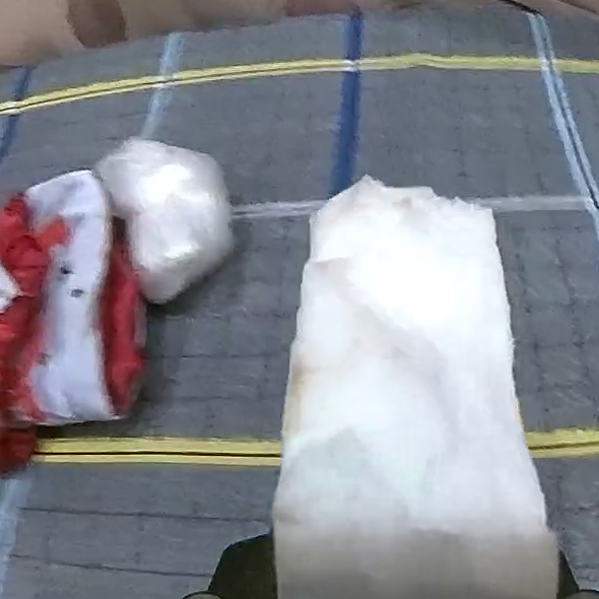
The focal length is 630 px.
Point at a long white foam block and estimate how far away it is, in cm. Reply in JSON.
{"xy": [413, 540], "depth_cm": 6.3}
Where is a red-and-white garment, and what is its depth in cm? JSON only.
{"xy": [47, 343], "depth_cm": 18.2}
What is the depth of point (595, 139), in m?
0.271
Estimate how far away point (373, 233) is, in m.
0.083
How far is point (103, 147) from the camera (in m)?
0.294
